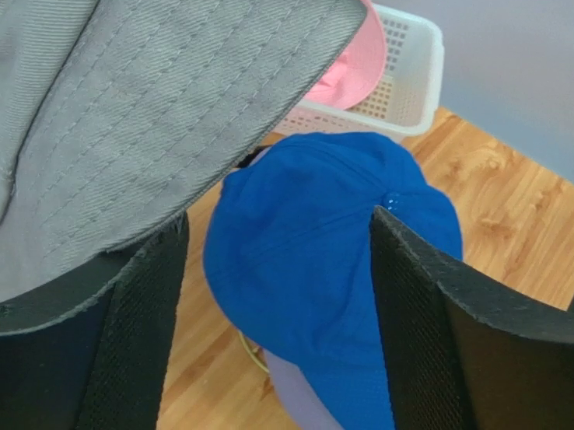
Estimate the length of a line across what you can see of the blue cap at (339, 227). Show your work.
Physical size: about 17.7 cm
Opposite edges: (286, 360), (377, 134)
Apparent size = sqrt((377 - 286)^2 + (360 - 134)^2) = 244 px
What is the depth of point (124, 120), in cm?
11.1
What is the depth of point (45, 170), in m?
0.122
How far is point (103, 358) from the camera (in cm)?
7.8
